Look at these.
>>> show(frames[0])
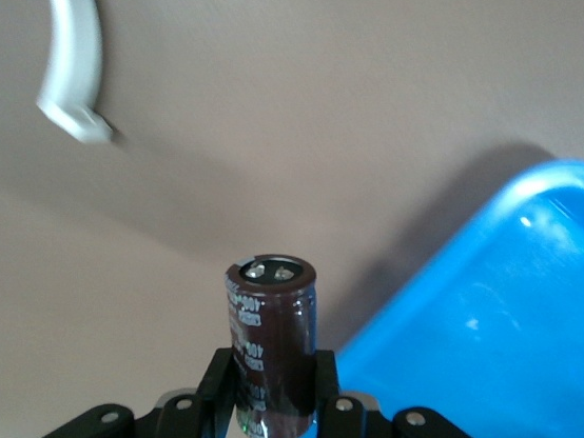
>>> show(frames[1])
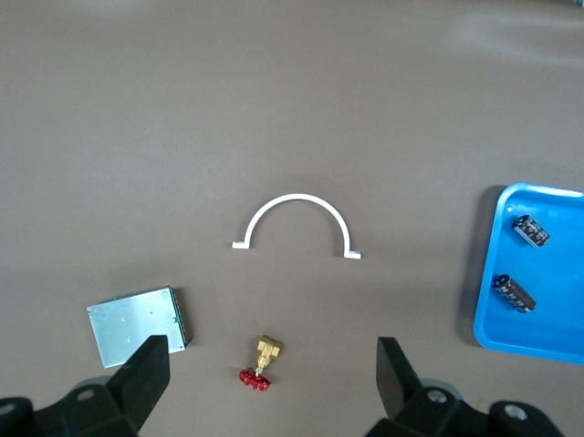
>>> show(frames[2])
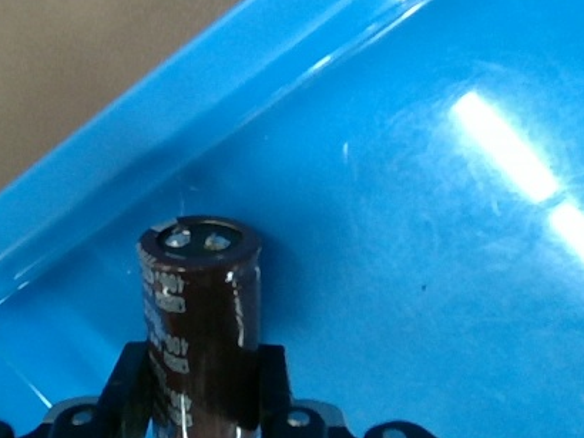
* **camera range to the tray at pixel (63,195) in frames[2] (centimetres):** 12.0
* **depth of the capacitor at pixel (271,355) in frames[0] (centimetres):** 13.1
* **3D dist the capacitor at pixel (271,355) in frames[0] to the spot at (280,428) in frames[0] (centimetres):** 3.0
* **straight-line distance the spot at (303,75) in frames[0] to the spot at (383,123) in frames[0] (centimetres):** 5.1
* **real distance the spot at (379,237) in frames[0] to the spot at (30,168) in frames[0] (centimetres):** 22.0
